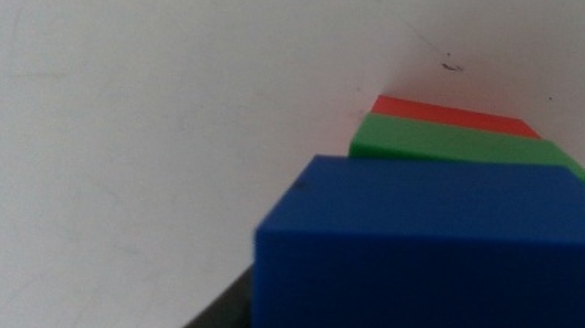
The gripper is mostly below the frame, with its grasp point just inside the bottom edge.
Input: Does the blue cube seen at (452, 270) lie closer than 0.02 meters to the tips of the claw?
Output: no
